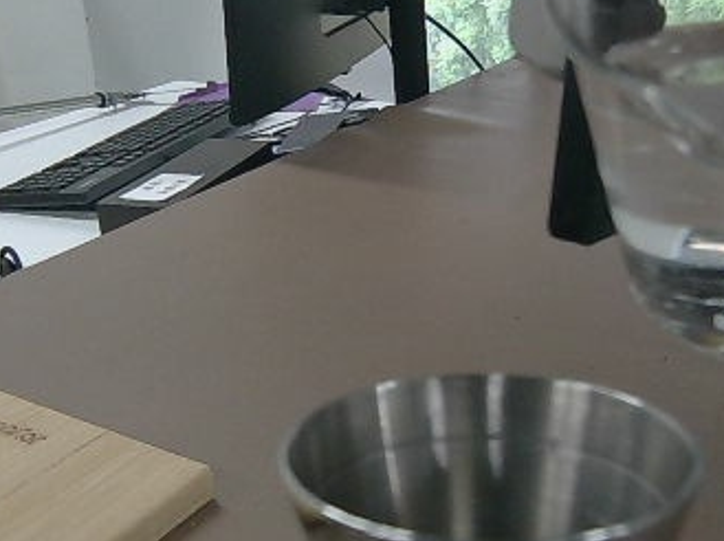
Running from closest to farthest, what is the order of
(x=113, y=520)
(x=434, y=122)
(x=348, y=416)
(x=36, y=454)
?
1. (x=348, y=416)
2. (x=113, y=520)
3. (x=36, y=454)
4. (x=434, y=122)

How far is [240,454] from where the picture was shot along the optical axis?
49.3 centimetres

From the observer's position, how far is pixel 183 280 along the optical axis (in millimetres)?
697

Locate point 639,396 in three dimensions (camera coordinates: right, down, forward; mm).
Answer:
(141, 64, 516)

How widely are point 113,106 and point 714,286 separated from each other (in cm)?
155.5

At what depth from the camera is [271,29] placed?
97.6cm

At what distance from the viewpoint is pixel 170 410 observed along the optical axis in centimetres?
53.7

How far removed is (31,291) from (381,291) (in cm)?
23.7

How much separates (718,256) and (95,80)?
93.65 inches

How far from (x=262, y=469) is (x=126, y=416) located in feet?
0.307

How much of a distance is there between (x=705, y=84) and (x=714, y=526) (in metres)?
0.334

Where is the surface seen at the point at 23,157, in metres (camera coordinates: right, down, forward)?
(-0.452, -0.152, 1.383)

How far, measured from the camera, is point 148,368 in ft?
1.905

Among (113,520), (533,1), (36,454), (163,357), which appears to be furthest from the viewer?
(163,357)

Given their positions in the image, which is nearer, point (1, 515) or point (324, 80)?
point (1, 515)

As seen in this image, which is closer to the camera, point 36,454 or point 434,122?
point 36,454

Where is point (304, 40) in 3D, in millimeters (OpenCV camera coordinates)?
(-58, -236, 1048)

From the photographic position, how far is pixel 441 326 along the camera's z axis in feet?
1.993

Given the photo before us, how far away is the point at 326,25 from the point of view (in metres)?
1.098

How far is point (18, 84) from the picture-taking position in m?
2.501

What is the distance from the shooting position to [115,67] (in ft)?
7.940

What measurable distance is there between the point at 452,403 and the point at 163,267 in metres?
0.608

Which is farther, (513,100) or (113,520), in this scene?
(513,100)
